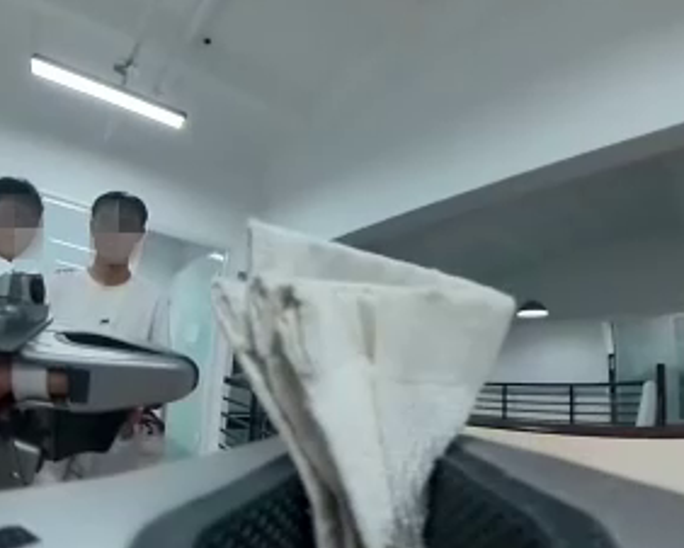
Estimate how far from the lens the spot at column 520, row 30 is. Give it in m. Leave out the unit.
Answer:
1.73
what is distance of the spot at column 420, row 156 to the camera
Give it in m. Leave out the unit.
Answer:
2.15
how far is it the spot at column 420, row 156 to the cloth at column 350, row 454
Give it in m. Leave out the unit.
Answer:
2.26
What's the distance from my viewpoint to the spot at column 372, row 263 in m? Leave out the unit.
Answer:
0.11
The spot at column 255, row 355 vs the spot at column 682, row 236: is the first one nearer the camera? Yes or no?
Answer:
yes
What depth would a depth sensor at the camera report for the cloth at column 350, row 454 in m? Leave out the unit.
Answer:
0.09
